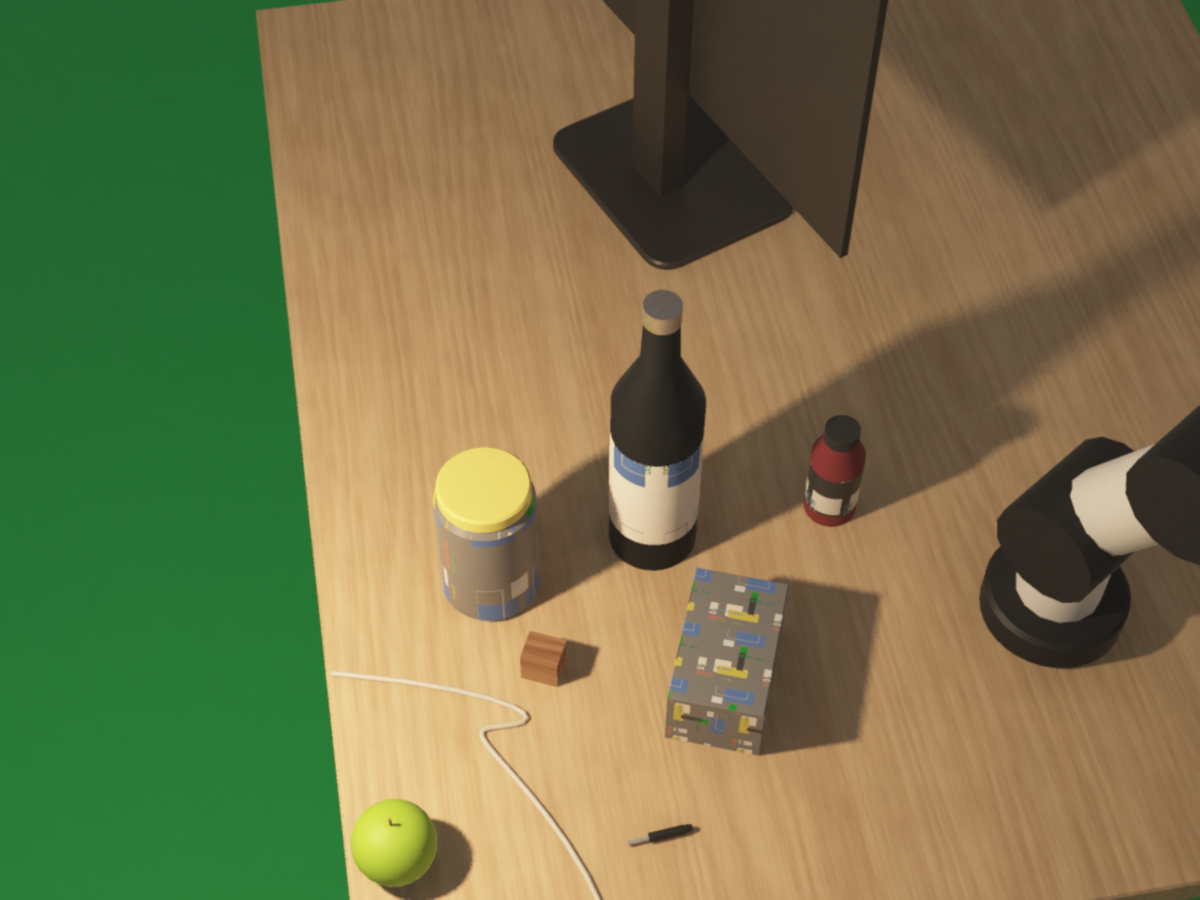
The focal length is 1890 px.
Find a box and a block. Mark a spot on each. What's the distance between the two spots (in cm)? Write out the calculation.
Box: at (726, 661), depth ≈ 149.1 cm
Block: at (543, 658), depth ≈ 153.0 cm
Offset in the image plane ≈ 14.5 cm
Depth offset = 153.0 - 149.1 = 3.9 cm
Total distance = √(offset in the image plane² + depth offset²) = √(14.5² + 3.9²) = 15.0 cm
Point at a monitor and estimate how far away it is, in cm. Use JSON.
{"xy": [759, 96], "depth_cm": 166.2}
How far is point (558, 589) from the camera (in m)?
1.609
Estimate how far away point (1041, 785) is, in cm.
150.0
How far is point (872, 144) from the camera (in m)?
1.934
